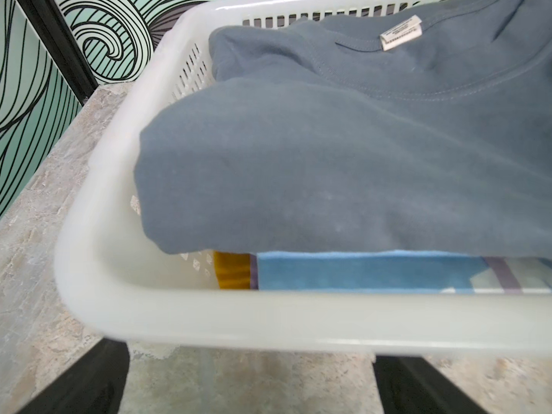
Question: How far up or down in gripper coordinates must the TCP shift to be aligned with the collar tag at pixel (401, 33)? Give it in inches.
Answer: Up 4.1in.

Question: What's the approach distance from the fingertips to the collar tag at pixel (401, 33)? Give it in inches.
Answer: Roughly 6.3in.

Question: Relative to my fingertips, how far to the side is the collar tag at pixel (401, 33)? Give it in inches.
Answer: Right 4.4in.

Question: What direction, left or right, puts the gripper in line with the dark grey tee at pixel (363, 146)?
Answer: Right.

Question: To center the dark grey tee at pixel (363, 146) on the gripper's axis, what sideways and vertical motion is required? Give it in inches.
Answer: Right 1.9in, up 2.2in.

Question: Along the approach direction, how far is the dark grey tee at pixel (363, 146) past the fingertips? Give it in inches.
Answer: Roughly 1.8in.

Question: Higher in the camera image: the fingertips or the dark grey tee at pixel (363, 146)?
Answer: The dark grey tee at pixel (363, 146).

